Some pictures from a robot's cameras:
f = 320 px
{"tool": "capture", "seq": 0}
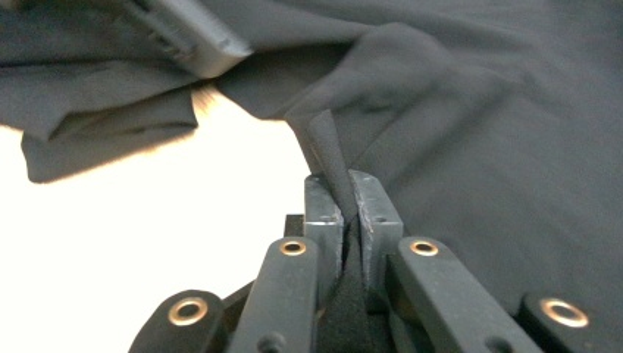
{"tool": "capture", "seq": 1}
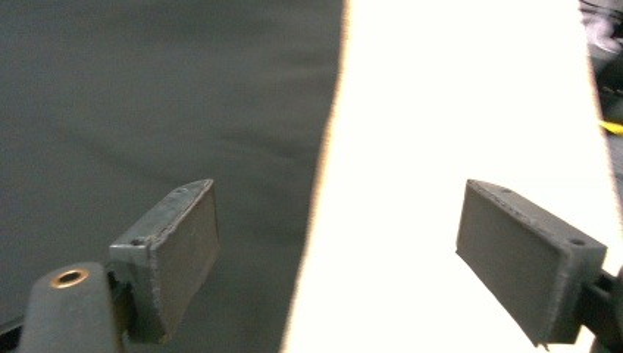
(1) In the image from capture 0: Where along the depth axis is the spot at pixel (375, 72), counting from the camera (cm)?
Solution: 17.5 centimeters
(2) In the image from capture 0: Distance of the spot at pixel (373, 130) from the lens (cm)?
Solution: 16.7 centimeters
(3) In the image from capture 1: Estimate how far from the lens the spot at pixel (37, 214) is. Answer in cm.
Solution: 15.3 centimeters
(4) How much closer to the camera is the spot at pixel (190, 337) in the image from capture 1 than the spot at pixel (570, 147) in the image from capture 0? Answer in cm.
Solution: 4.0 centimeters
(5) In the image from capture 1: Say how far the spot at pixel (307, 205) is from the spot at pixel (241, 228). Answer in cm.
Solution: 3.5 centimeters
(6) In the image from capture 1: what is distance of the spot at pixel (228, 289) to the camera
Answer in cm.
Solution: 14.0 centimeters
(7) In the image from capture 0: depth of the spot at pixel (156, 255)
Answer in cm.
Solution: 13.3 centimeters
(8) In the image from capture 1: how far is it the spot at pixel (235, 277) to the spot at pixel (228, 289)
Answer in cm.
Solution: 0.6 centimeters
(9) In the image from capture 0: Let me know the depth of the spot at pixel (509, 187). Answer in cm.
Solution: 15.5 centimeters
